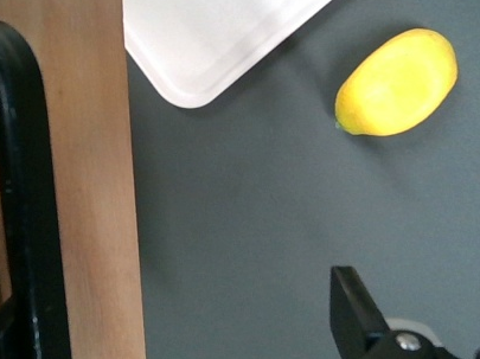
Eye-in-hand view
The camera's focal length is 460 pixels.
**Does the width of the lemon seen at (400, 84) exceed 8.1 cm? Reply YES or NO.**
NO

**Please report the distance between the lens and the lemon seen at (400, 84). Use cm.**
28.1 cm

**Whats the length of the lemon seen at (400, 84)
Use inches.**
3.2 in

